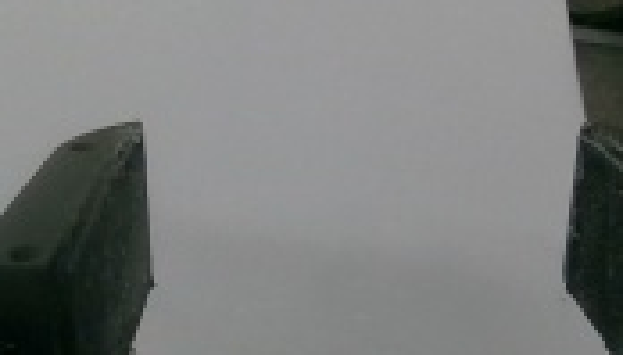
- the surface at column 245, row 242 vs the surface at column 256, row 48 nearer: The surface at column 245, row 242
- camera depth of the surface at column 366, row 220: 17.3 centimeters
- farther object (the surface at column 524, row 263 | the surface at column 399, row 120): The surface at column 399, row 120
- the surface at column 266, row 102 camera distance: 19.9 centimeters
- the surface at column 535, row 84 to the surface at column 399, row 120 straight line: 4.2 centimeters
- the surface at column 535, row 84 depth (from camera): 20.9 centimeters
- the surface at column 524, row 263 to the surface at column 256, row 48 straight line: 9.5 centimeters
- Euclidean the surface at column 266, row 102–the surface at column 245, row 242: 4.6 centimeters
